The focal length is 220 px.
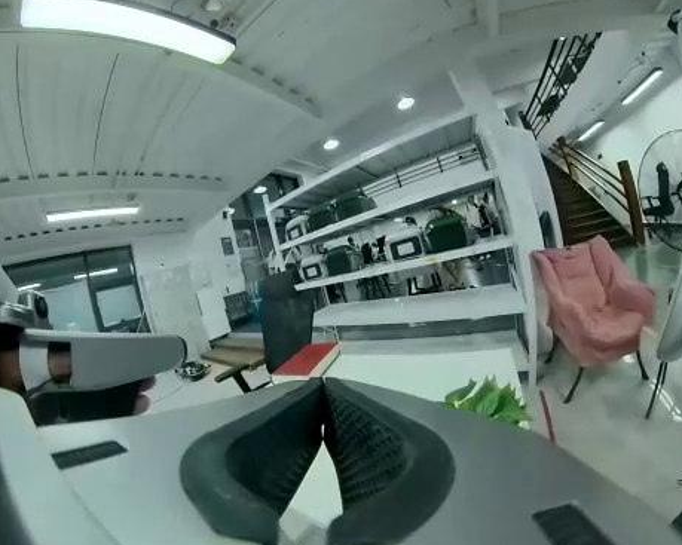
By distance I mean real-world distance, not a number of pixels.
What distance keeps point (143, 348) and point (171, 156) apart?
316.5 centimetres

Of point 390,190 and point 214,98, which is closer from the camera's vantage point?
point 214,98

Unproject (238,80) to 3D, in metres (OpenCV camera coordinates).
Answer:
(-0.781, -1.523, 1.342)

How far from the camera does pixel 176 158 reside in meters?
2.19

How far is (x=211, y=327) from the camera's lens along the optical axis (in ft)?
13.92

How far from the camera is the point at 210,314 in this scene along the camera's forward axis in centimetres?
429.4

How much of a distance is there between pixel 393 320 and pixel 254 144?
272.0cm

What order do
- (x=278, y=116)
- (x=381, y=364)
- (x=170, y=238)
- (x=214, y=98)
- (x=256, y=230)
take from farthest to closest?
(x=256, y=230)
(x=170, y=238)
(x=278, y=116)
(x=214, y=98)
(x=381, y=364)

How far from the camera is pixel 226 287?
486.3cm

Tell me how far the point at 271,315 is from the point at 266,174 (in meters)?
2.41

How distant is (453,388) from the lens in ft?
1.75

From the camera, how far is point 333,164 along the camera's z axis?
8.06 m

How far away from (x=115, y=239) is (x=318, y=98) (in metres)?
4.55

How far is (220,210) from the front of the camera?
390.3cm

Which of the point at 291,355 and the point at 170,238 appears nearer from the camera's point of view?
the point at 291,355

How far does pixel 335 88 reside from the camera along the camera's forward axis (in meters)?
2.02

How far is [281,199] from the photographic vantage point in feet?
6.74

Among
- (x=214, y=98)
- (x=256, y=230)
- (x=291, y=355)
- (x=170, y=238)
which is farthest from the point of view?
(x=256, y=230)

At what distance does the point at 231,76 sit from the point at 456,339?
115.63 inches

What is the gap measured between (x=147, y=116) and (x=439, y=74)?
2796 millimetres

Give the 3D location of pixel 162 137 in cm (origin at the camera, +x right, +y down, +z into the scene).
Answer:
(-187.2, -145.4, 175.4)

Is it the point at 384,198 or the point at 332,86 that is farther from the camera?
the point at 384,198

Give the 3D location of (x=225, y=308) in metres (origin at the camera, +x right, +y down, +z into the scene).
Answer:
(-2.597, 0.813, 4.640)
